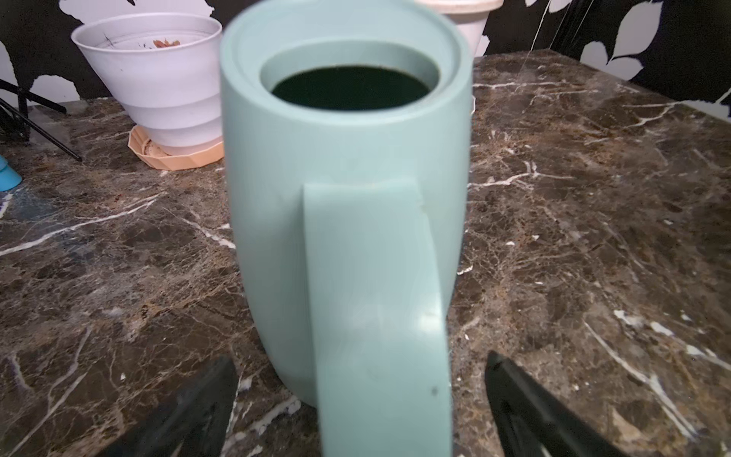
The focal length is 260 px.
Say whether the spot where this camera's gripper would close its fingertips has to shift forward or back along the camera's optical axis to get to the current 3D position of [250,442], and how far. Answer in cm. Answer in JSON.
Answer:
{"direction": "forward", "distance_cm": 5.2}

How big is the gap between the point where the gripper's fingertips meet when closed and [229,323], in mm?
138

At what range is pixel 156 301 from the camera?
7.94 inches

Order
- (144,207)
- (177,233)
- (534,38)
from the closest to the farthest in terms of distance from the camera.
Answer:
(177,233) < (144,207) < (534,38)

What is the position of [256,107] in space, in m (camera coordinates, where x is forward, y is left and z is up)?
(0.064, 0.026, 0.027)

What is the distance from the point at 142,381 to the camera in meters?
0.166

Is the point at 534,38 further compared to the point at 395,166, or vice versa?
the point at 534,38

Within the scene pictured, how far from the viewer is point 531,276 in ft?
0.726

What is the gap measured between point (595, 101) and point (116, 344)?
70.6 cm

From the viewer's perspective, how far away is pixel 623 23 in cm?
56.6

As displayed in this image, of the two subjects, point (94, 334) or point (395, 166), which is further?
point (94, 334)

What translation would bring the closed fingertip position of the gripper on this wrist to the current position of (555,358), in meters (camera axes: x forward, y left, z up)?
(0.084, -0.137, -0.040)

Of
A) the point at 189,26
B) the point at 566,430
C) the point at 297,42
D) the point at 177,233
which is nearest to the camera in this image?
the point at 566,430

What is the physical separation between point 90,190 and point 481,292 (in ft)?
1.354

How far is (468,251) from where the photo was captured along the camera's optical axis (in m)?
0.238

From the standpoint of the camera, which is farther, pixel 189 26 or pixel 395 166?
pixel 189 26

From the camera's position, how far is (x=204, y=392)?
3.03 inches

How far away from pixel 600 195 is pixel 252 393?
0.388 meters

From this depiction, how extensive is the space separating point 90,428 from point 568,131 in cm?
57.7

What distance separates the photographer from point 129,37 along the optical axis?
0.292 metres

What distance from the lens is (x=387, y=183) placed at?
67 millimetres

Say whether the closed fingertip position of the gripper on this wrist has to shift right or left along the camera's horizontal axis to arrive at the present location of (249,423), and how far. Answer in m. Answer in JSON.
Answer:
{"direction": "left", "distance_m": 0.066}

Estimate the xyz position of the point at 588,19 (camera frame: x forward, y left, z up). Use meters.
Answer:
(0.622, -0.559, 0.458)

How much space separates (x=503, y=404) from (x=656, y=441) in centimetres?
15.6

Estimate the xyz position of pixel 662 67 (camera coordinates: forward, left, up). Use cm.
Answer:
(52.2, -61.9, 29.4)

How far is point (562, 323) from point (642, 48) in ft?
2.310

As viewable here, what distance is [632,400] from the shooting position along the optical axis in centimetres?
16.4
